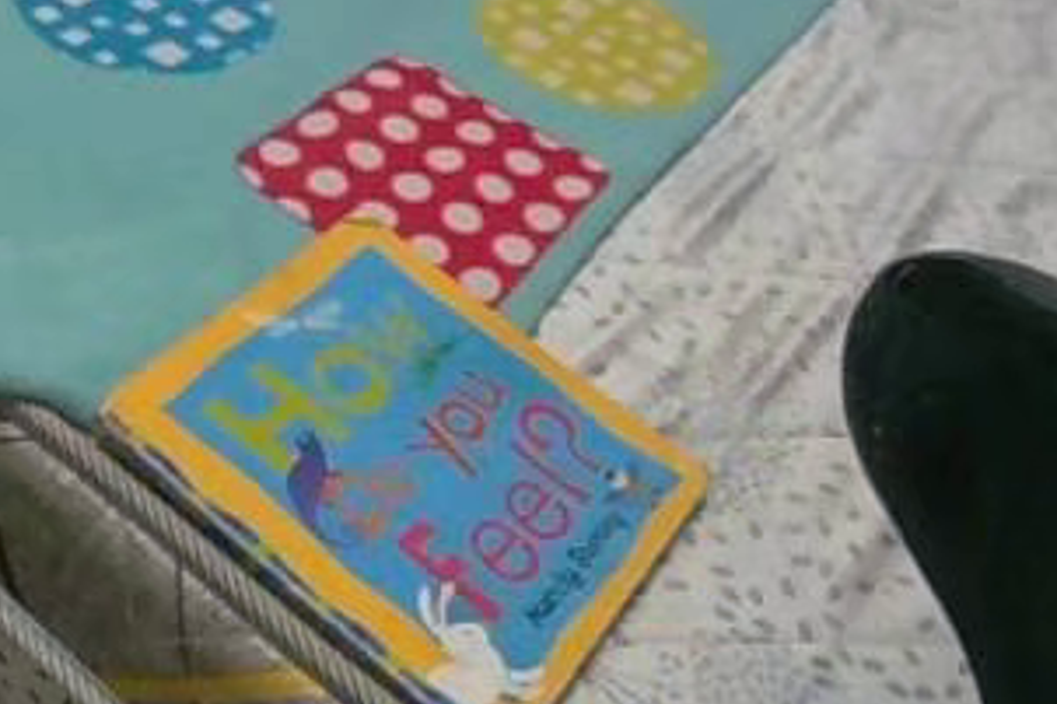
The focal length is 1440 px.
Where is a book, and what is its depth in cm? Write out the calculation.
Position in the image: (379, 446)
Edges: (228, 307), (608, 626)
Apparent size = sqrt((608 - 228)**2 + (626 - 307)**2) = 496 px
Physical size ~ 18.7 cm
Distance from the camera = focal length * physical size / apparent size = 1440 * 18.7 / 496 = 54.3 cm
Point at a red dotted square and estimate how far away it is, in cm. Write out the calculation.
Position in the image: (397, 148)
Edges: (305, 110), (546, 246)
Apparent size = sqrt((546 - 305)**2 + (246 - 110)**2) = 277 px
Physical size ~ 13.2 cm
Distance from the camera = focal length * physical size / apparent size = 1440 * 13.2 / 277 = 68.6 cm
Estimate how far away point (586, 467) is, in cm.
56.2
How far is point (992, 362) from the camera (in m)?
0.088
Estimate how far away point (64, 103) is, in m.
0.654
